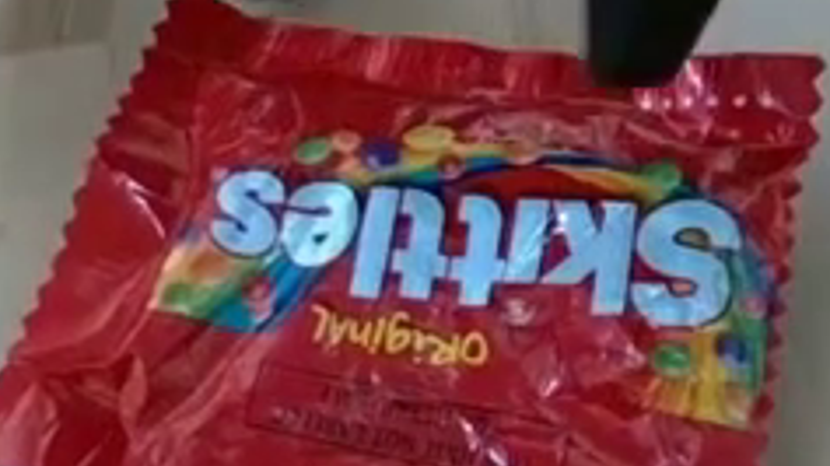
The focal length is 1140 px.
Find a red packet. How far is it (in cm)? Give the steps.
Position in the image: (404, 317)
Edge pixels: (53, 263), (772, 363)
Apparent size = √((772 − 53)² + (363 − 263)²) = 726 px
Real size ≈ 7.8 cm
Depth = focal length × real size ÷ apparent size = 1140 × 7.8 ÷ 726 = 12.2 cm
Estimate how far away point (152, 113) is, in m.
0.14
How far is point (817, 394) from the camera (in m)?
0.11
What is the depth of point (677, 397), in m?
0.11
